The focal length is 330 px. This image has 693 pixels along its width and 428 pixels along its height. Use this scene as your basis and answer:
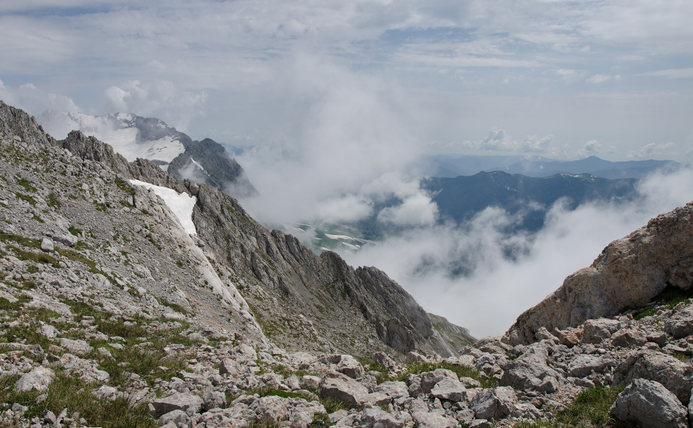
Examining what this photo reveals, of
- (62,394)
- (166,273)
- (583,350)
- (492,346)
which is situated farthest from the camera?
(166,273)

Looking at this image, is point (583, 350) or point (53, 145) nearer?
point (583, 350)

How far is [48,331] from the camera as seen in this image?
46.8 feet

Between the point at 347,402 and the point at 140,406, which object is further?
the point at 347,402

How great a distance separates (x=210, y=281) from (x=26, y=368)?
1666 inches

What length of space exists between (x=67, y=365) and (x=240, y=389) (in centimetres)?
609

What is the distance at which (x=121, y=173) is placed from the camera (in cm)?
7481

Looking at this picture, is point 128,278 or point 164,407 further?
point 128,278

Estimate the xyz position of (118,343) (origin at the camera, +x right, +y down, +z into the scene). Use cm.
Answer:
(-1095, 620, 1573)

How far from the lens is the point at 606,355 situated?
13.6 metres

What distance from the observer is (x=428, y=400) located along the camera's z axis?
11945 millimetres

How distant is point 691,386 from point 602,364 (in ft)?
13.1

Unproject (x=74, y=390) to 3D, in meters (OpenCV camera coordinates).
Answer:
(-8.21, 5.34, 9.91)

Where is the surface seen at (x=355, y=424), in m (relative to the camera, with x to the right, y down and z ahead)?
(0.26, 6.30, 9.82)

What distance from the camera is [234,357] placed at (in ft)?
54.5

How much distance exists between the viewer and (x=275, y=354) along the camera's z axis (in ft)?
66.8

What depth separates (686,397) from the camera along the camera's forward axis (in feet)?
29.2

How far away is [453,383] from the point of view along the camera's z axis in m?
12.3

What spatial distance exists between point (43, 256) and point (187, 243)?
110 feet

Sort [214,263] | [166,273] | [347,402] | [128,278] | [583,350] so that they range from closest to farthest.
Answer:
[347,402], [583,350], [128,278], [166,273], [214,263]

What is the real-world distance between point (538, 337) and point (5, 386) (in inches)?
965

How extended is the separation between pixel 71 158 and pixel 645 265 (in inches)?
2697

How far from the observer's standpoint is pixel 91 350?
13797 millimetres
